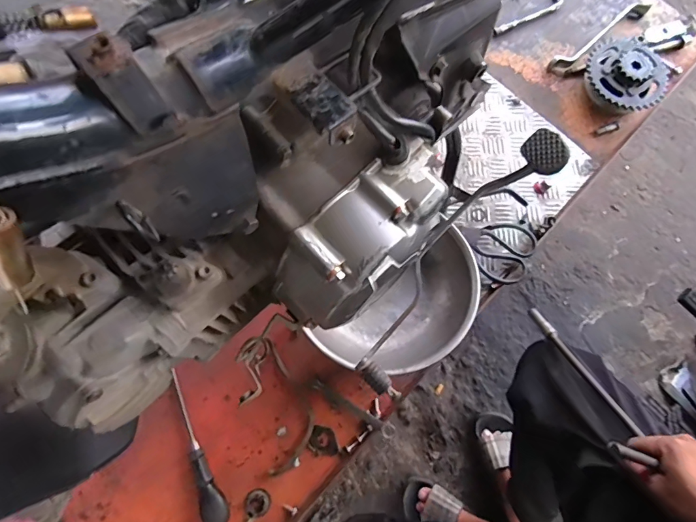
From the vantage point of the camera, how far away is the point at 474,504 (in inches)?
36.95

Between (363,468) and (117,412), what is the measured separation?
2.651 ft

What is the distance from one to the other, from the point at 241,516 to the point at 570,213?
3.417 ft

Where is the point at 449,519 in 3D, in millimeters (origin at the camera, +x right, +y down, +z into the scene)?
(222, 555, 886)

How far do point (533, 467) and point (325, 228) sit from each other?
30.26 inches

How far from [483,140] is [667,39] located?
0.410 m

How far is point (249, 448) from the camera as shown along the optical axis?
2.013ft

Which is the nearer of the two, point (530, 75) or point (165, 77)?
point (165, 77)

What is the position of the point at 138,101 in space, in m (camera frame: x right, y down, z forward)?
(-0.098, -0.076, 0.196)

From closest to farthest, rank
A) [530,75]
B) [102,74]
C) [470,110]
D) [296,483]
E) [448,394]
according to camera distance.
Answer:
1. [102,74]
2. [470,110]
3. [296,483]
4. [530,75]
5. [448,394]

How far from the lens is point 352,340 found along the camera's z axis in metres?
0.595

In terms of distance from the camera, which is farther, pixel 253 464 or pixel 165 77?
pixel 253 464

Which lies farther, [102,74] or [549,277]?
[549,277]

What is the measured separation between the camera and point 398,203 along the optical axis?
0.968 feet

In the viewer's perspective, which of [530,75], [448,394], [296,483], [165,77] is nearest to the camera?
[165,77]

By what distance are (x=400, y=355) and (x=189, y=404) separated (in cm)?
31.3

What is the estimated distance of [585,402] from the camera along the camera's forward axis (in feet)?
1.831

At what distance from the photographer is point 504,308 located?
1047mm

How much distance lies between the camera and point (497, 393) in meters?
0.996

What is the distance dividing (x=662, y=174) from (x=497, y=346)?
28.39 inches

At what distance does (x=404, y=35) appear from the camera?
28.2cm

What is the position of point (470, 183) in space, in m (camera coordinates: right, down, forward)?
(0.215, -0.136, 0.685)

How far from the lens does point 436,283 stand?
631 millimetres
